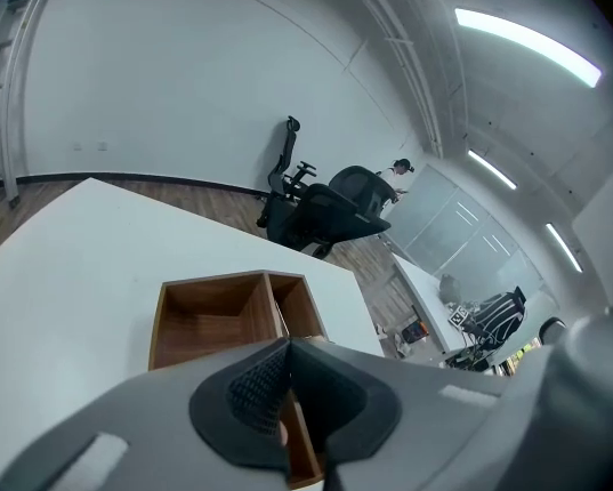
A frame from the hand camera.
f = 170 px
Depth to the spot at pixel [304, 143], please. Report lengths in metres. Return JSON.
Answer: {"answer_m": 7.24}
Which one is closer to the lens, the spot at pixel [199, 194] or the spot at pixel [390, 131], in this image? Return JSON.
Answer: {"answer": "spot at pixel [199, 194]"}
Is the camera more than 10 metres away from the spot at pixel [284, 151]? Return JSON.
Answer: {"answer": false}
Could you work out the distance between the spot at pixel [166, 168] and the spot at pixel [390, 131] in metres? Return JSON.
Answer: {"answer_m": 11.86}
